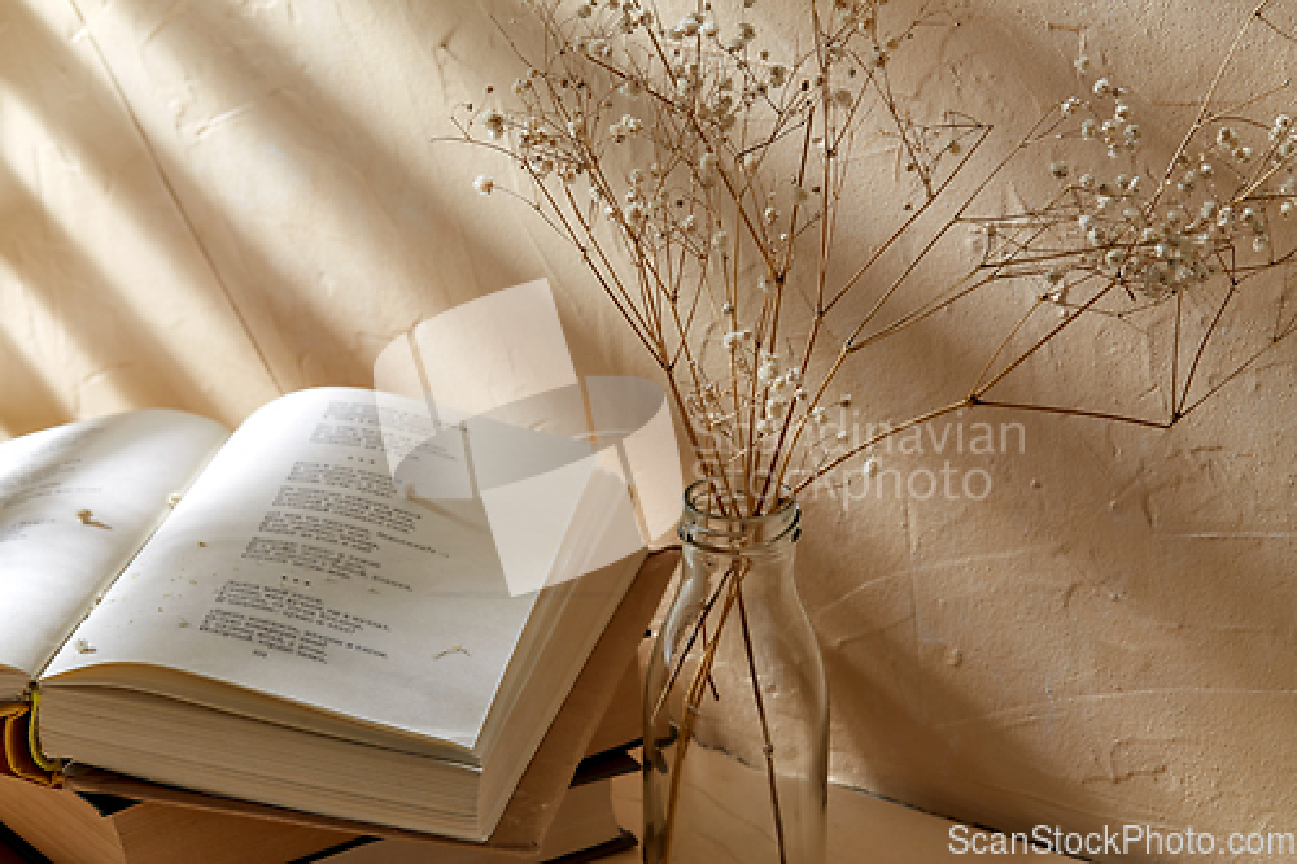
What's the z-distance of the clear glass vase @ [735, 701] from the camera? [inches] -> 21.3in
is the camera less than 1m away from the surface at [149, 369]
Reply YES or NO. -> YES
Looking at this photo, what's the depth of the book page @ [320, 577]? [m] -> 0.560m
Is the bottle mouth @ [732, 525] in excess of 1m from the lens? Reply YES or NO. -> NO
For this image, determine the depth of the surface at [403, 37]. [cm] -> 67.9cm
